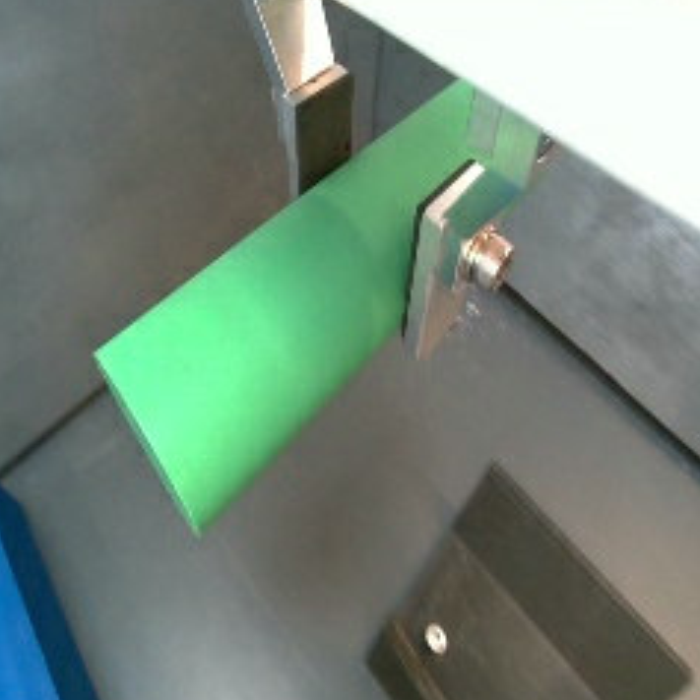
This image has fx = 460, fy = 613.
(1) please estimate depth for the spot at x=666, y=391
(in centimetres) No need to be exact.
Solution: Depth: 32cm.
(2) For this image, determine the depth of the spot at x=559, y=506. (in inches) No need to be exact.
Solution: About 12in from the camera.
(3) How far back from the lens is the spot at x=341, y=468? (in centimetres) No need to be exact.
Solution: The depth is 30cm.
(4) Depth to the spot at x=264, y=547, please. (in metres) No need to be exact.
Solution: It's 0.27m away.
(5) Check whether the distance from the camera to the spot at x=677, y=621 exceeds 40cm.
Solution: No
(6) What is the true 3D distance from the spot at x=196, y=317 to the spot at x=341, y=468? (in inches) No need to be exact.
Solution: Approximately 8in.
